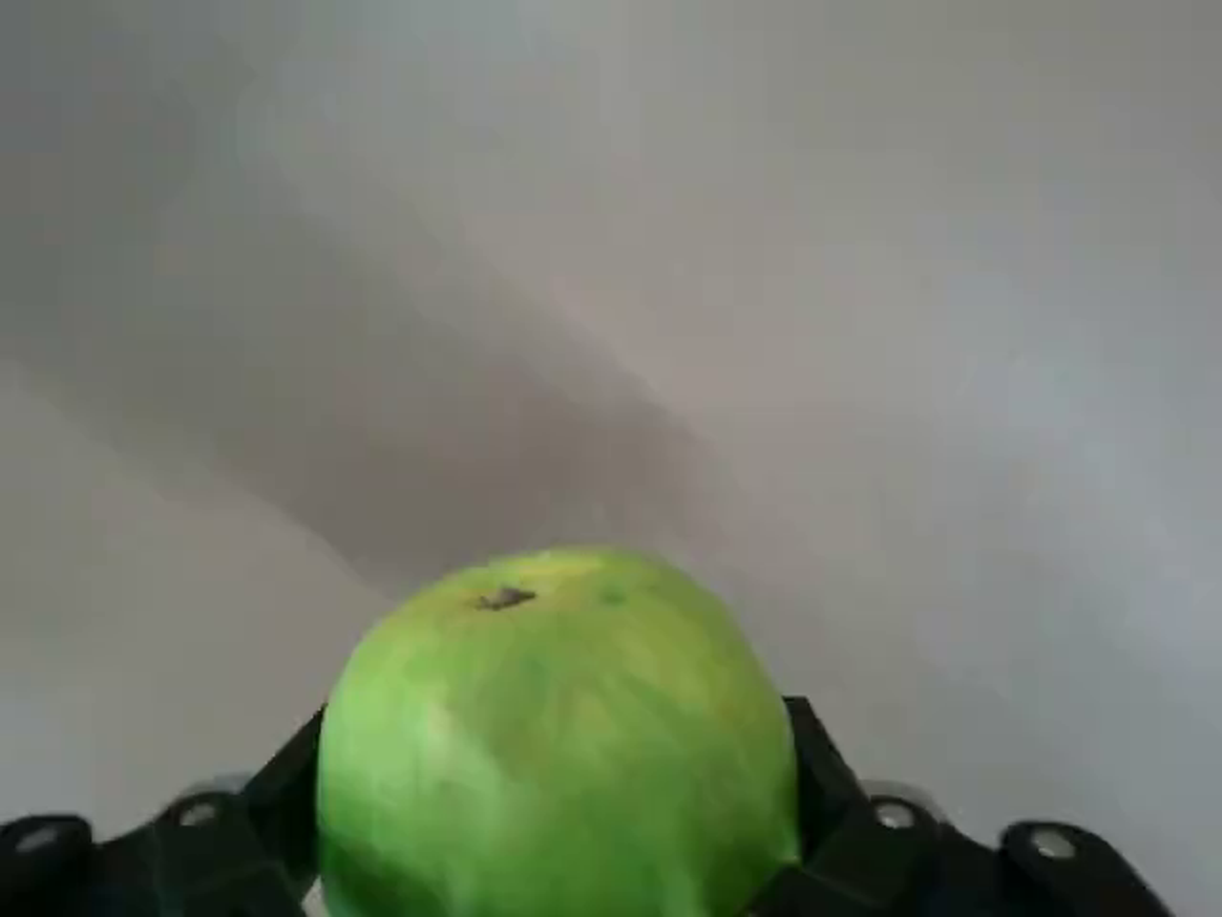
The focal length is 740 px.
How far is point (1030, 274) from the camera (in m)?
0.196
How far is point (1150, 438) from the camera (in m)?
0.205
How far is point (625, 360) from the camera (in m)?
0.215
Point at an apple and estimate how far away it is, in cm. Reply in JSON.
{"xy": [558, 740], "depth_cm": 10.1}
